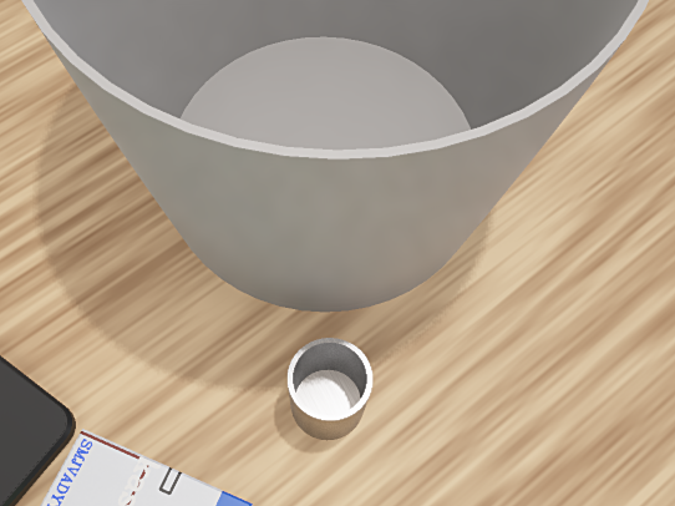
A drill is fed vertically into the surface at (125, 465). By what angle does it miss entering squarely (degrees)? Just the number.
0
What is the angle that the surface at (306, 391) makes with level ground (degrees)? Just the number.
0
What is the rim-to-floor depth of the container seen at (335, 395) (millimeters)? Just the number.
33
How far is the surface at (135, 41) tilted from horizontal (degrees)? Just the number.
83
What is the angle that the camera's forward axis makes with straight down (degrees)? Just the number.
26
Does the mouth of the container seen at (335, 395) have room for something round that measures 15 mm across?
Yes.
